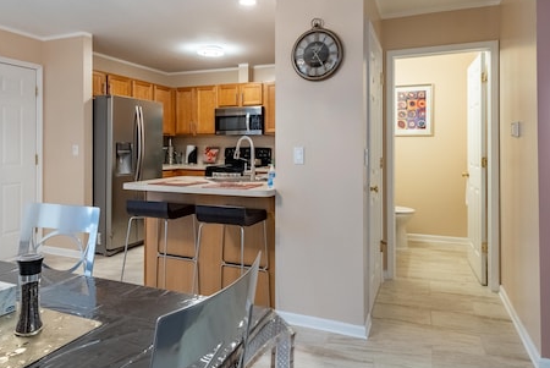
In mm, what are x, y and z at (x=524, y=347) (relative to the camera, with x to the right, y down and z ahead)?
(1514, 988, 2379)

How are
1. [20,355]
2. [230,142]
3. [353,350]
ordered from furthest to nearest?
[230,142]
[353,350]
[20,355]

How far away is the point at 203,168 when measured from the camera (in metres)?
5.72

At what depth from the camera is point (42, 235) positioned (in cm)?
440

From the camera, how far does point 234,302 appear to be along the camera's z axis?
765 mm

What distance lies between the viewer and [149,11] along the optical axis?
3.38 m

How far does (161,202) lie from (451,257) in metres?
3.37

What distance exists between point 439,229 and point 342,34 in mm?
3426

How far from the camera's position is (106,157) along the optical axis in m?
4.21

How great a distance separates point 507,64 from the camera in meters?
2.82

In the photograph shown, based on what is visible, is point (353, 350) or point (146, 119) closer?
point (353, 350)

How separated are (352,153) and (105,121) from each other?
2996 millimetres

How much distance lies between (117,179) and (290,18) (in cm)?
280

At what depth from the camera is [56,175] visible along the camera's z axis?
4224 mm

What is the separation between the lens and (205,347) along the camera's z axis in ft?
2.23

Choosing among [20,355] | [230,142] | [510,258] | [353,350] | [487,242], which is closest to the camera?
[20,355]

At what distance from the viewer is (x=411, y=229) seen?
5.17 metres

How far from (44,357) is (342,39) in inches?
91.4

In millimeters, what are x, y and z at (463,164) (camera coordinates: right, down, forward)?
(2415, -259, 4884)

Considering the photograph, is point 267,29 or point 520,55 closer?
point 520,55

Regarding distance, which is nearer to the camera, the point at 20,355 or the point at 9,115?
the point at 20,355

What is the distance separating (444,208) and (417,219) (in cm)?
36

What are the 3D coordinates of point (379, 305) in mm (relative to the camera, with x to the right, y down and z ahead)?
(823, 951, 3053)
